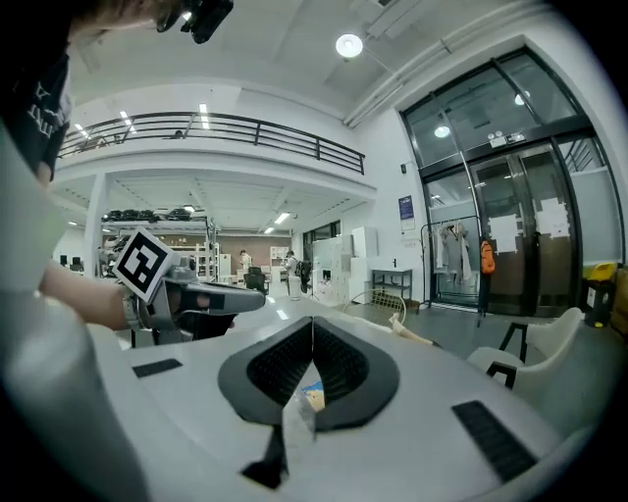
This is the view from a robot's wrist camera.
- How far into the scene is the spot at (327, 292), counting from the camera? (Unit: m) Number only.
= 4.288
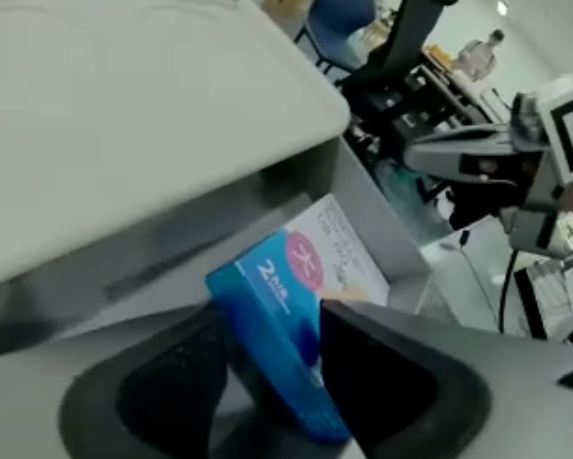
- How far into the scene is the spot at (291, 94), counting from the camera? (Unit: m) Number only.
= 0.170
